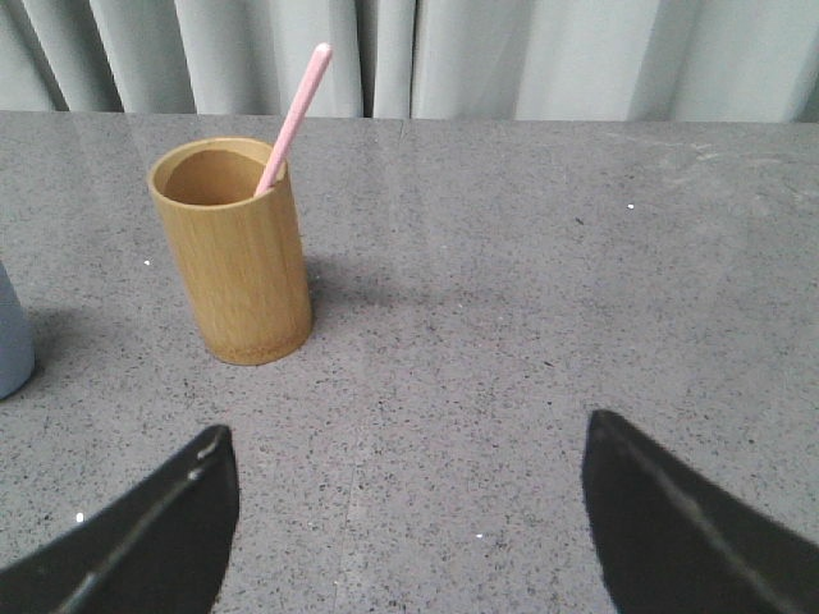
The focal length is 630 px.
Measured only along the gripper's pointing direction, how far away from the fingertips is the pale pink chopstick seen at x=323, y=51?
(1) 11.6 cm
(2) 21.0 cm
(2)
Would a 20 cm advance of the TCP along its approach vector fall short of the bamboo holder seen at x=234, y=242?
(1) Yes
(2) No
(1)
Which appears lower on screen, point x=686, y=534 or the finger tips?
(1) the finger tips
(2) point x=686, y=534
(2)
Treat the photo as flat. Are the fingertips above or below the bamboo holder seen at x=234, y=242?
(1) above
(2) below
(2)
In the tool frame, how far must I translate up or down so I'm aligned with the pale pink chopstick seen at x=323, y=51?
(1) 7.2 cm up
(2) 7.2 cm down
(1)
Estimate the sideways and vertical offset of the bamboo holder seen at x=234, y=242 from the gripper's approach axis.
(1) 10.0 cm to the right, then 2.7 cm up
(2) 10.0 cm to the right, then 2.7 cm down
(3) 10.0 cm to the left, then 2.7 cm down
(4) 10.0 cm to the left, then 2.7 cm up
(3)
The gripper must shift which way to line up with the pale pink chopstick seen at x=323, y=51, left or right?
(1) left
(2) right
(1)
